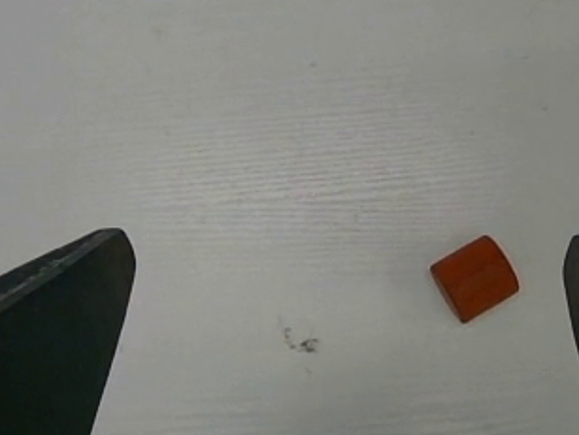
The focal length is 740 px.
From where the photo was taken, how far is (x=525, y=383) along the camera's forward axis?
1.068 ft

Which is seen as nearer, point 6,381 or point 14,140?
point 6,381

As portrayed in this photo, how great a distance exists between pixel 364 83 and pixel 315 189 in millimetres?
55

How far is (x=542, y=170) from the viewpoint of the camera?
0.331m

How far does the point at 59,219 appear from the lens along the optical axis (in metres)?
0.351

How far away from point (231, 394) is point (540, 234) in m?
0.157

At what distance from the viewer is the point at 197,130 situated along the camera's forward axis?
34.8cm

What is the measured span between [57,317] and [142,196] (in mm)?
230

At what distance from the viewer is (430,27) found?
1.121 ft

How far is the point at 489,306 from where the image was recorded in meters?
0.317

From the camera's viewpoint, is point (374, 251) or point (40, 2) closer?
point (374, 251)

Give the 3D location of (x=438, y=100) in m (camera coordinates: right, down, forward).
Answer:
(0.070, -0.055, 0.339)

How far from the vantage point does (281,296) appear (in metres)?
0.339

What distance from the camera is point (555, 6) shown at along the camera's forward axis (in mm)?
337

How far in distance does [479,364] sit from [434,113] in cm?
11.6

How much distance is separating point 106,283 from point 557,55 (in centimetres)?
26.6

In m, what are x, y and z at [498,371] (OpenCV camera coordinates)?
(0.094, 0.069, 0.327)

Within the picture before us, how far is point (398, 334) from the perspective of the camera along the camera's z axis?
0.333 metres

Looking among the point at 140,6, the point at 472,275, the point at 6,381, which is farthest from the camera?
the point at 140,6

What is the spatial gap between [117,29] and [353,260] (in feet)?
0.514

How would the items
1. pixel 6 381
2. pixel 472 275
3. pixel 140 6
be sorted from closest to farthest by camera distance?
pixel 6 381
pixel 472 275
pixel 140 6

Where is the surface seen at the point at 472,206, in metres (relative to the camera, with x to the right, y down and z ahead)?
(0.084, -0.005, 0.333)

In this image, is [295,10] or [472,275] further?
[295,10]
